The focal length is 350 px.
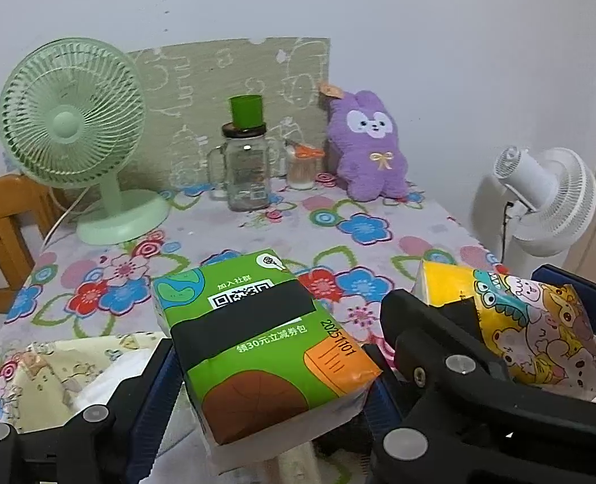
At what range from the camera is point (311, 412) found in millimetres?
84

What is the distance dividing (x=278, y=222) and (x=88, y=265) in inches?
11.89

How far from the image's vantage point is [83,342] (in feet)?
0.689

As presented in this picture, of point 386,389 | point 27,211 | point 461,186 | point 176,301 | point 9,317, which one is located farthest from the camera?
point 461,186

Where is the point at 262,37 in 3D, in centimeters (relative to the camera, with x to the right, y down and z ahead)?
(-5.7, -37.7, 56.4)

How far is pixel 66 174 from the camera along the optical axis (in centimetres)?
39.2

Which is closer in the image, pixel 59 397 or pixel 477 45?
pixel 59 397

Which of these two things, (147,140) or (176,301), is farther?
(147,140)

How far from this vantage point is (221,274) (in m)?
0.126

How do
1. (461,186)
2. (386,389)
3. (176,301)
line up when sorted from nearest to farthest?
(386,389) < (176,301) < (461,186)

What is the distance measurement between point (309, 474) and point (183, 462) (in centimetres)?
13.2

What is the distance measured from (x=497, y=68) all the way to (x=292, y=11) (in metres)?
0.525

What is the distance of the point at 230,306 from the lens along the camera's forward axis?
113mm

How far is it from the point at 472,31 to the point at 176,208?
2.496 feet

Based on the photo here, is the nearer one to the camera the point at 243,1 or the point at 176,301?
the point at 176,301

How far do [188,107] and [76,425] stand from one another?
63.3 cm

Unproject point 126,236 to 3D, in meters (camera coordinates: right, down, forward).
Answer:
(-0.270, -0.011, 0.506)

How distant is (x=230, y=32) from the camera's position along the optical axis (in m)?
0.544

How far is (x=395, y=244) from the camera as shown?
1.646 ft

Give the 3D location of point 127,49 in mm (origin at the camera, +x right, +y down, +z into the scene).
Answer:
(-296, -353, 507)

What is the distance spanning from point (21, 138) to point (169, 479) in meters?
0.439

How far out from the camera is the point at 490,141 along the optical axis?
800mm

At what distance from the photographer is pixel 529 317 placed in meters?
0.100
